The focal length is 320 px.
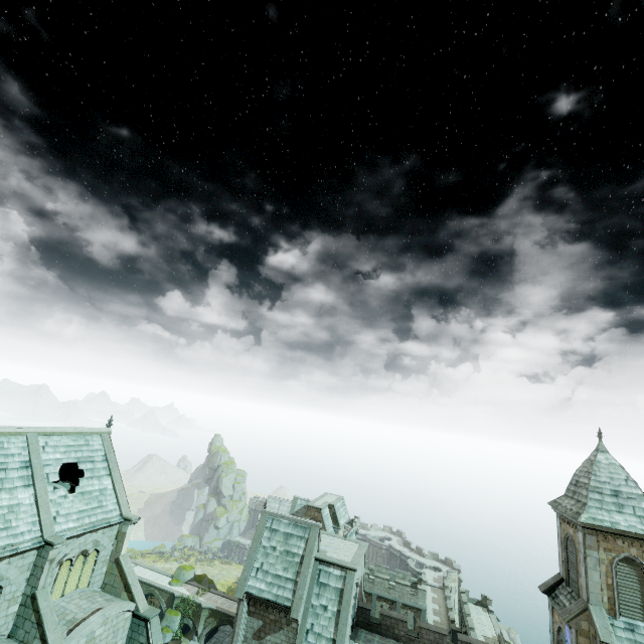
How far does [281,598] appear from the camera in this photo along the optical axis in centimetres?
2483

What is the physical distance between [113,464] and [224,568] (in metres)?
62.4

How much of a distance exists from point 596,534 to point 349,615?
19.2m

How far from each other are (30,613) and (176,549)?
69.6 metres

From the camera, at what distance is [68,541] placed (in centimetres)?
2145

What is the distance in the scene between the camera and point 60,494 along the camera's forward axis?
22375 mm

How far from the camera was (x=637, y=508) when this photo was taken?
72.9 feet

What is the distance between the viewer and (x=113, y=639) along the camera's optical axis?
21.2 m

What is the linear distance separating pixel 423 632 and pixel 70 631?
26.2 meters

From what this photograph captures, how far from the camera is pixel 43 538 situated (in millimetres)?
19734

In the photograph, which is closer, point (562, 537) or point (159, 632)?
point (159, 632)

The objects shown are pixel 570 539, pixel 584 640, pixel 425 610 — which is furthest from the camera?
pixel 425 610

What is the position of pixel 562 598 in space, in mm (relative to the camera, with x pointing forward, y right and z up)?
(23609, 17670, -20252)

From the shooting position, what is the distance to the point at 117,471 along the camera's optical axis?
27.0 m

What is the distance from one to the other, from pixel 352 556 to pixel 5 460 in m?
26.9

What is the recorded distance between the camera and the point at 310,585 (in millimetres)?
26094

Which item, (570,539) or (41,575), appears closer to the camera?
(41,575)

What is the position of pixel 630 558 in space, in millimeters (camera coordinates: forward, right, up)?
(21359, 20458, -15719)

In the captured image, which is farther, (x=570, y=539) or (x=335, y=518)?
(x=335, y=518)

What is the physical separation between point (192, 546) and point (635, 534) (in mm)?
88607

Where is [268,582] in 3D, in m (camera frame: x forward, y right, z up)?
(25.73, -4.30, -20.79)

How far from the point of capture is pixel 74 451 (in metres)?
25.1

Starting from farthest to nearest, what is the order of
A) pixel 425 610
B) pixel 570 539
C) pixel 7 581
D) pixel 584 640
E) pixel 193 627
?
pixel 193 627
pixel 425 610
pixel 570 539
pixel 584 640
pixel 7 581
